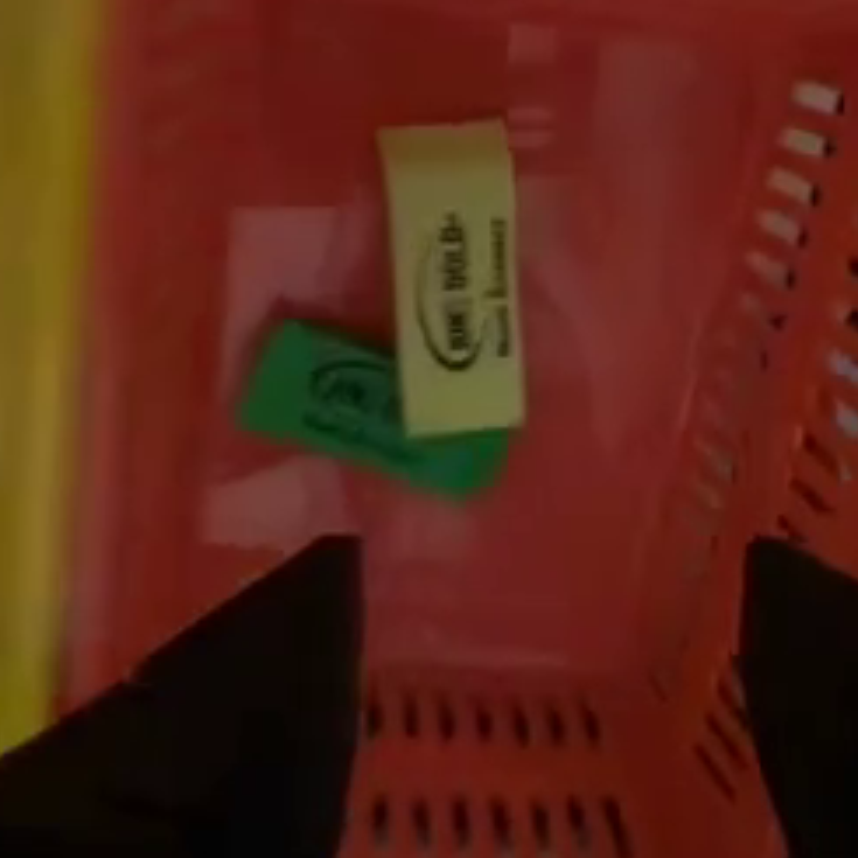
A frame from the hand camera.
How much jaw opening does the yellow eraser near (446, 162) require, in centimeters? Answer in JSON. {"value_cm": 1.9}
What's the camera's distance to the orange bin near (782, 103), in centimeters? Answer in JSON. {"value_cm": 18.7}
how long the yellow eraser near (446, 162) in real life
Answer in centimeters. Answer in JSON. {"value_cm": 5.1}
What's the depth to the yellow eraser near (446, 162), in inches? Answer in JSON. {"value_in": 6.7}
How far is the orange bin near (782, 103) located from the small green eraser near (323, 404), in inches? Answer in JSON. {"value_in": 3.6}
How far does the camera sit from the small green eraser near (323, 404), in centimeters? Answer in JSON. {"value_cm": 19.7}
